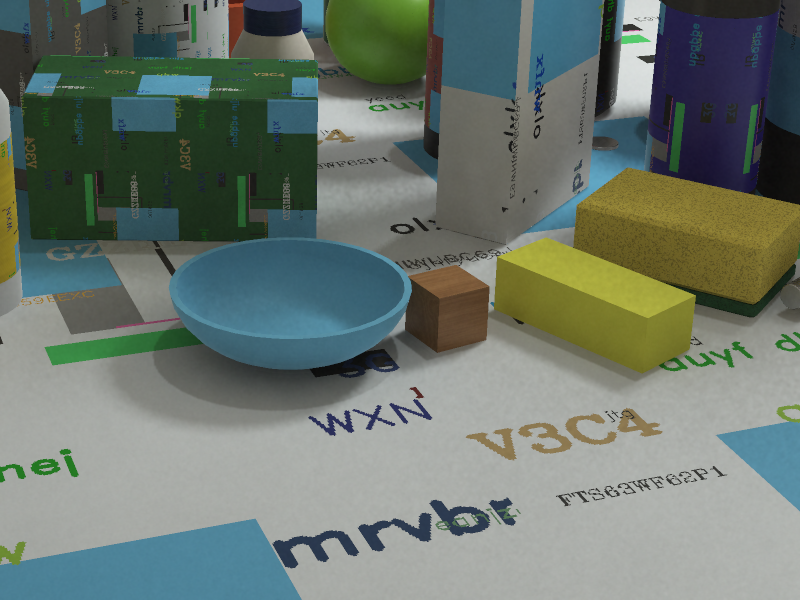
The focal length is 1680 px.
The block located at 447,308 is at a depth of 27.4 inches.
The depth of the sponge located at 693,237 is 29.2 inches.
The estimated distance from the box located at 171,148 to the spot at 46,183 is 2.4 inches.
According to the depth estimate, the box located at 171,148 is 30.7 inches from the camera.
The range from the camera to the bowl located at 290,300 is 28.8 inches.
